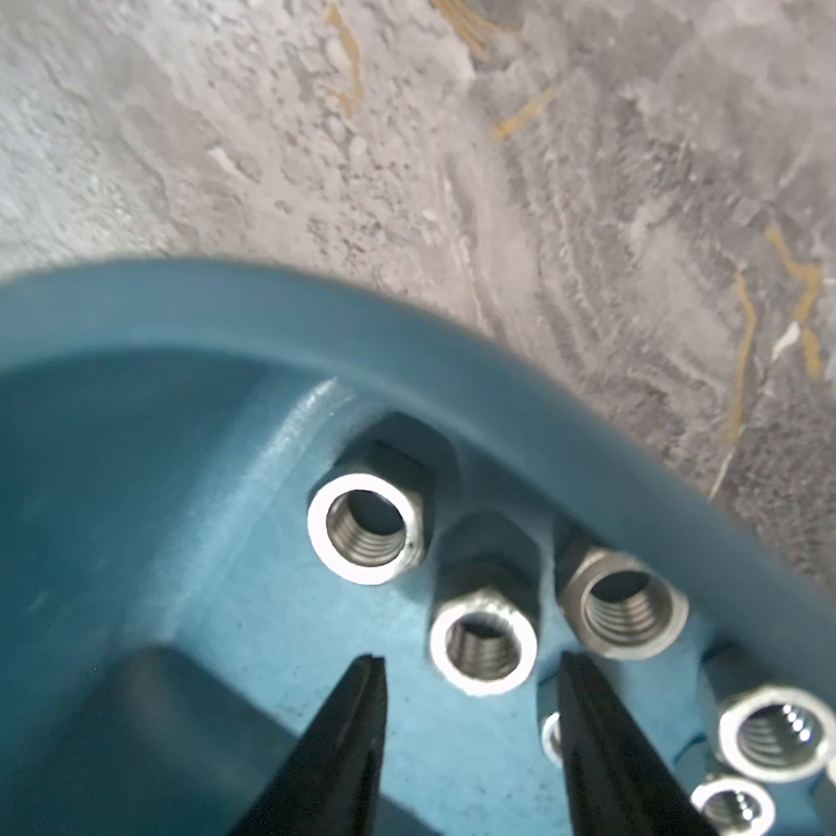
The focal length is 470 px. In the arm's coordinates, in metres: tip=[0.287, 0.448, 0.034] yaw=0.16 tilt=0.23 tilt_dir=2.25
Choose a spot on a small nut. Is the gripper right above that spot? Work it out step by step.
Small nut: pixel (482, 631)
Going straight down, the gripper lands at: (480, 669)
Gap right in the picture ≈ 0.001 m
Gap up in the picture ≈ 0.004 m
Picture right, in the arm's axes = (cos(yaw), sin(yaw)) = (cos(0.16), sin(0.16)) = (0.987, 0.159)
Picture up, in the arm's axes = (-sin(yaw), cos(yaw)) = (-0.159, 0.987)
Move = gap right × picture right + gap up × picture up = 0.001 × (0.987, 0.159) + 0.004 × (-0.159, 0.987) = (0.000, 0.004) m
Target = tip + move = (0.287, 0.448) + (0.000, 0.004) = (0.287, 0.452) m
Distance to move = √(0.000² + 0.004²) = 0.004 m
Lined up (within 0.02 m)? 0.004 < 0.02, so yes
